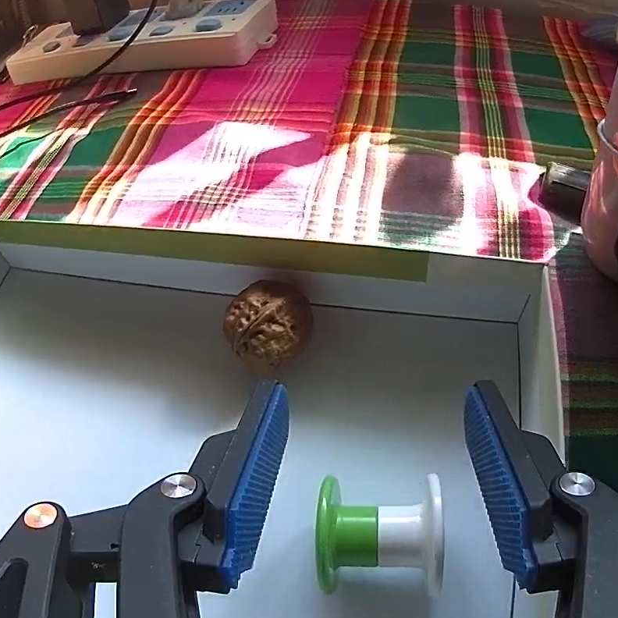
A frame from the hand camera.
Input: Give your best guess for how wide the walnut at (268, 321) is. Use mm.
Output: 29
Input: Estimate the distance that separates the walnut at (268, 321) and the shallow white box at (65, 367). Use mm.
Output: 93
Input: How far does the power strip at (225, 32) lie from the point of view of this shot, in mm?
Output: 281
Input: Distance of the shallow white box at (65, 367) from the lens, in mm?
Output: 159
